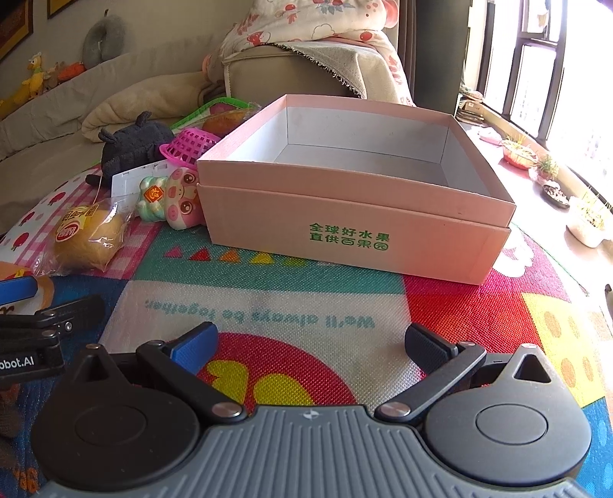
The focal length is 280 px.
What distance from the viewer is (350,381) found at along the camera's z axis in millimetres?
132

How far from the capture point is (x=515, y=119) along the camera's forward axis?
84.60 inches

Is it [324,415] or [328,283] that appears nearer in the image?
[324,415]

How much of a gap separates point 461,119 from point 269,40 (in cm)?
288.1

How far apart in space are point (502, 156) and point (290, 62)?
2.224 meters

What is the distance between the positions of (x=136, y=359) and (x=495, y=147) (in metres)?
2.671

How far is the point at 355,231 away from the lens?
0.168 metres

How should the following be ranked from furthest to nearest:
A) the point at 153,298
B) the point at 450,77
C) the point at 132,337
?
the point at 450,77 → the point at 153,298 → the point at 132,337

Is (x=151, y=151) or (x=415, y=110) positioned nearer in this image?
(x=151, y=151)

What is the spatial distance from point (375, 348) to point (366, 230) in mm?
68

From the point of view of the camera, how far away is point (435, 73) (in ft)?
2.403

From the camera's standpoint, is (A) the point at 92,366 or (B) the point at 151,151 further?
(B) the point at 151,151

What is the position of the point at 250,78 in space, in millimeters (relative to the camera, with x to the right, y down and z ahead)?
(-91, -273, 369)

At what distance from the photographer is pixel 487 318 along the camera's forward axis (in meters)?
0.155

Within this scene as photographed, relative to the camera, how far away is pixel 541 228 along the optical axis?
1145 millimetres

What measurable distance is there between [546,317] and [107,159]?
42.0 cm

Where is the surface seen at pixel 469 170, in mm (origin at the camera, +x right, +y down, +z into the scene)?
(135, -74, 209)

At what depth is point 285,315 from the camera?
6.41 inches

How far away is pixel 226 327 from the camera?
0.156m

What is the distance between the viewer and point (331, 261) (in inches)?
7.45

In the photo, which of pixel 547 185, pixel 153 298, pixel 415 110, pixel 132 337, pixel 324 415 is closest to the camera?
pixel 324 415

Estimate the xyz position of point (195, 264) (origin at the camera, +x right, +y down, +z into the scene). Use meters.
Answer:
(-0.081, 0.005, 0.191)

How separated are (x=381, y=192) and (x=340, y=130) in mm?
195
